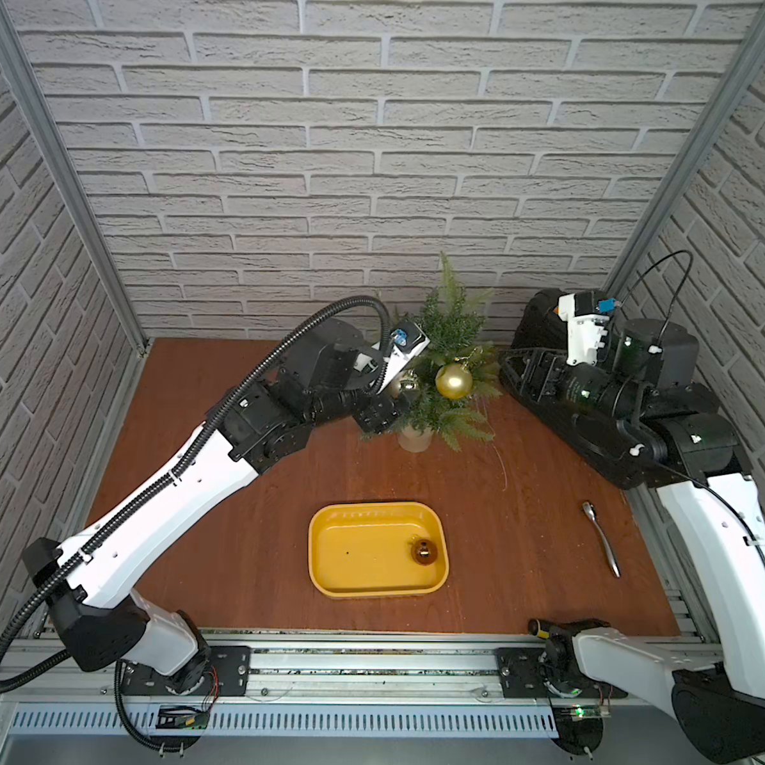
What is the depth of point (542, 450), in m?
1.027
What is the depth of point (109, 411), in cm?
112.8
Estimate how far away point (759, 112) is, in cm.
74.7
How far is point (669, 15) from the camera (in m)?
0.723
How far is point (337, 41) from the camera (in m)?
0.745
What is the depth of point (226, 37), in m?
0.744
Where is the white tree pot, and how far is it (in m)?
(411, 442), 1.003 m
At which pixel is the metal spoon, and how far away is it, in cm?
(589, 508), 92.1 cm
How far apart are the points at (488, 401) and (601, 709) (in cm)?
61.3
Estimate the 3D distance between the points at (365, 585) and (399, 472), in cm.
26.4
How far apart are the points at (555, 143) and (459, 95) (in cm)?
21.7
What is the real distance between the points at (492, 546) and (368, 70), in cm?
88.5
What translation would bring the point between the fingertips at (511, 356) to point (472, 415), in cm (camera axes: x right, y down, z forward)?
-1.1, 9.4, 16.1
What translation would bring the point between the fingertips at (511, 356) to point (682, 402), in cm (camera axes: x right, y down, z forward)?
10.4, 6.1, -19.3
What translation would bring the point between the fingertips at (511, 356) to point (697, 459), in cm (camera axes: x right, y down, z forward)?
8.3, 11.3, -24.1
